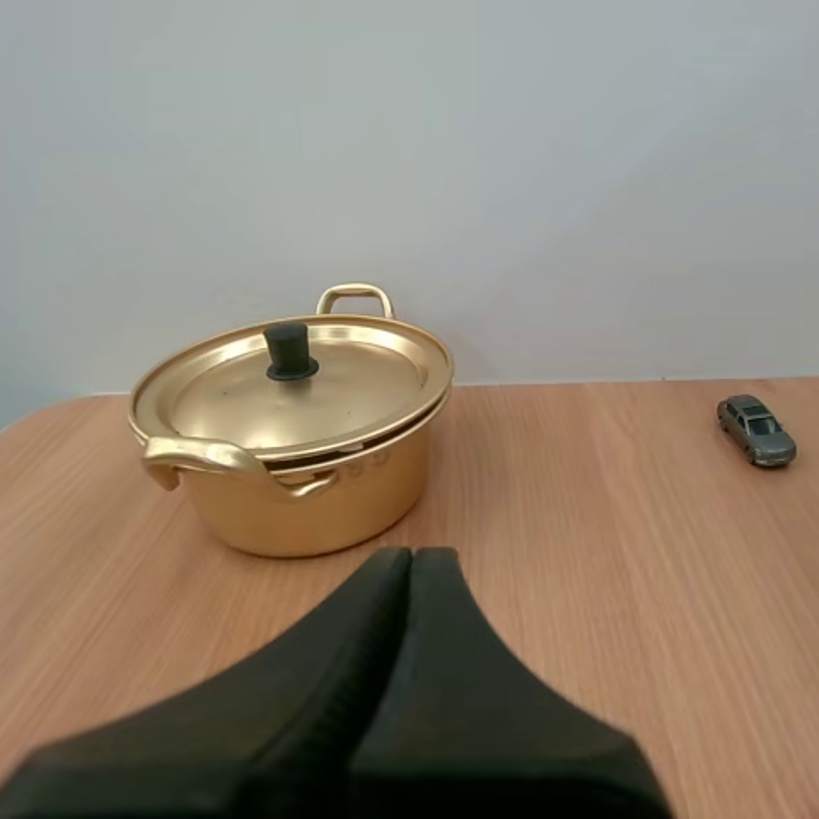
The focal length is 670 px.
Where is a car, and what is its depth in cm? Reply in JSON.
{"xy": [751, 425], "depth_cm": 40.9}
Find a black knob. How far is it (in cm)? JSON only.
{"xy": [289, 340], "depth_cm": 34.3}
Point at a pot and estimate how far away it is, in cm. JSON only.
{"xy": [292, 422], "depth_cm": 31.5}
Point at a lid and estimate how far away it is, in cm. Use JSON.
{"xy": [326, 383], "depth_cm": 34.8}
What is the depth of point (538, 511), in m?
0.370
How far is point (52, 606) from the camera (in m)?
0.319
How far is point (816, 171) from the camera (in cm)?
43.0
